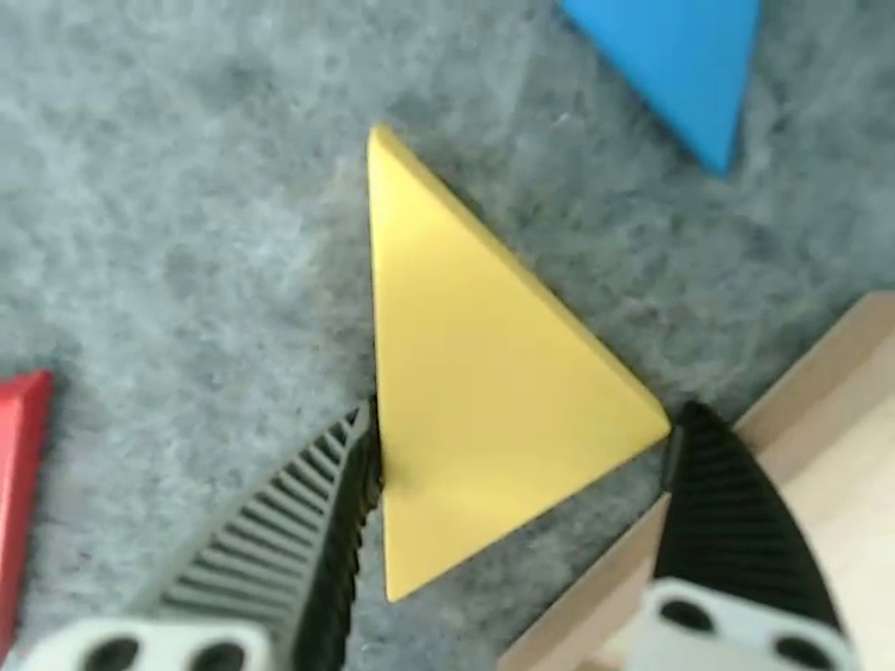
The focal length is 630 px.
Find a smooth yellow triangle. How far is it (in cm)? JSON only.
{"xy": [508, 408], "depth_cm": 11.3}
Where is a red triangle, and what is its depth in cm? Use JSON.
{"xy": [25, 392], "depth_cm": 10.8}
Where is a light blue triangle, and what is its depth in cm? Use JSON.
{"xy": [681, 52], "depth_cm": 8.0}
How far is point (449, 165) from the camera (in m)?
0.094
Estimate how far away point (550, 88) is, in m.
0.089
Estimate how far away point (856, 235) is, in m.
0.100
